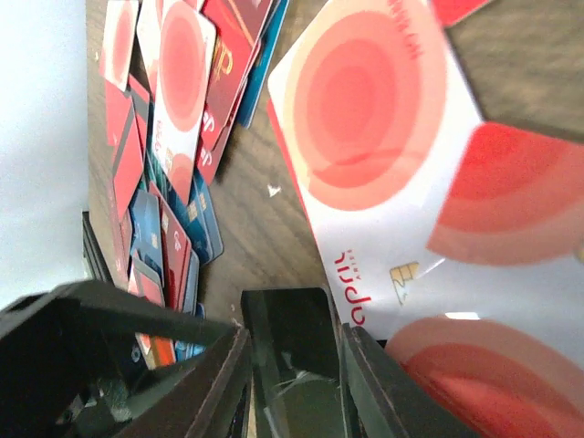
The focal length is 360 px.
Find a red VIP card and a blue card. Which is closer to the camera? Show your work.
Red VIP card: at (129, 164), depth ≈ 24.0 cm
Blue card: at (202, 187), depth ≈ 16.5 cm
Compare the depths: 16.5 < 24.0
Closer: blue card
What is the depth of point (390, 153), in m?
0.08
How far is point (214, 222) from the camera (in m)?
0.16
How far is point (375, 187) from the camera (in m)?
0.09
